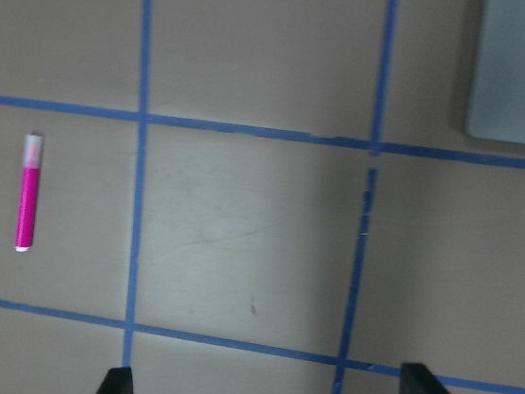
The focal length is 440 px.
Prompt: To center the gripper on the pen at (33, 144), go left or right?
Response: left

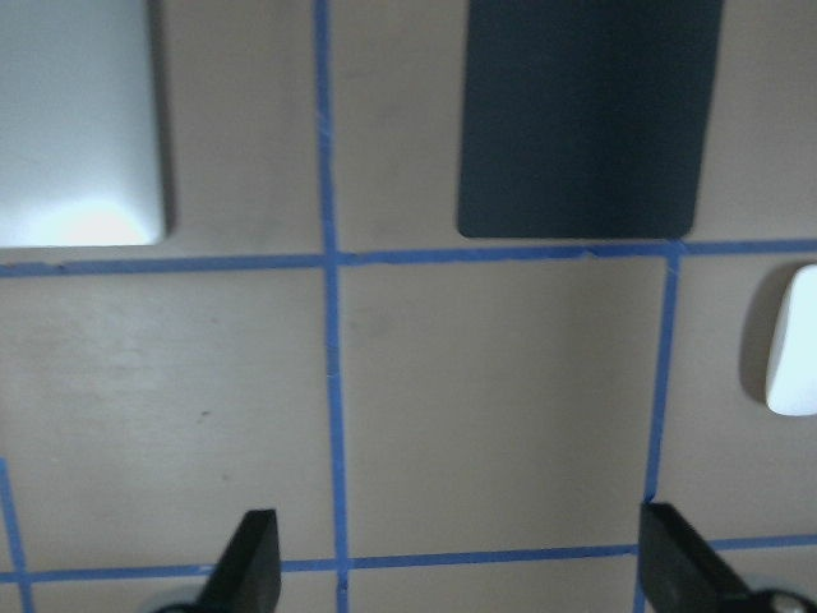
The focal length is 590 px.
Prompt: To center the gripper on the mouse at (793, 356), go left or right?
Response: right

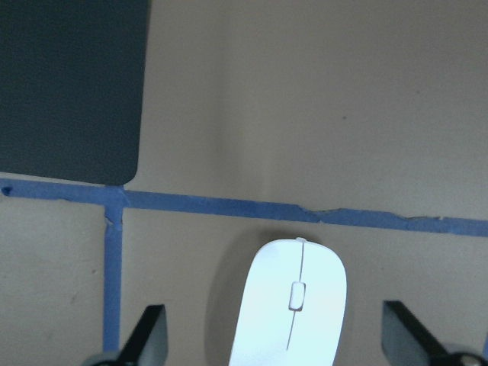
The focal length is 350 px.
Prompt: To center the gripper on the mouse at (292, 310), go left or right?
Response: right

